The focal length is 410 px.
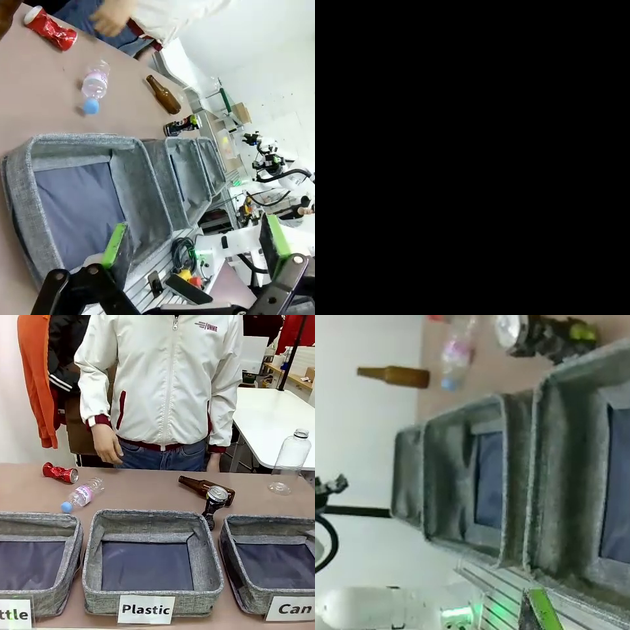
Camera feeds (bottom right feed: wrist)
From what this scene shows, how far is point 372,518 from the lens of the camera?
1427 mm

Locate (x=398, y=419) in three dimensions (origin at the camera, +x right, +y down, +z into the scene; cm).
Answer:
(-28.4, -20.6, 156.1)

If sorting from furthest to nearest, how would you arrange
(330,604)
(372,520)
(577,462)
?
1. (372,520)
2. (330,604)
3. (577,462)

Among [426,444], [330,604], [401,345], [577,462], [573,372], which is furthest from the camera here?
[401,345]

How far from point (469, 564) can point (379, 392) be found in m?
0.826

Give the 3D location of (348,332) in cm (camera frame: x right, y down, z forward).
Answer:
(-48.7, -57.5, 155.0)

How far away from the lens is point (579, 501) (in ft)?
1.463

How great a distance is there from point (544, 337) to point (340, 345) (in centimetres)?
130.0

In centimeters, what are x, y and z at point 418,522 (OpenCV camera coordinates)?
(-12.1, 11.2, 92.1)

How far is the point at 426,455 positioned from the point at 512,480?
0.959 ft

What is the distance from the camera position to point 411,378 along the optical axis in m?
1.080

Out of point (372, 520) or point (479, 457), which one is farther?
point (372, 520)

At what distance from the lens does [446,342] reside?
0.962 metres

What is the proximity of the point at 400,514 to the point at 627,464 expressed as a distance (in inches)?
27.46

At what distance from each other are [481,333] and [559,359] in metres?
0.349

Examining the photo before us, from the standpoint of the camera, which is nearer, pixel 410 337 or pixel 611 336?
pixel 611 336

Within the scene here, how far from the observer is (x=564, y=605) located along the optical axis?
1.735 ft

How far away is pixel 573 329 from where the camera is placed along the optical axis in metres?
0.461

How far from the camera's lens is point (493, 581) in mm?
917

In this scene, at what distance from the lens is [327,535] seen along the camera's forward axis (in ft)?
4.577

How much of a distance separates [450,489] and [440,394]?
31.8cm

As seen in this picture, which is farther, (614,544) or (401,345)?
(401,345)

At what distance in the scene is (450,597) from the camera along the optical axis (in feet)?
3.278
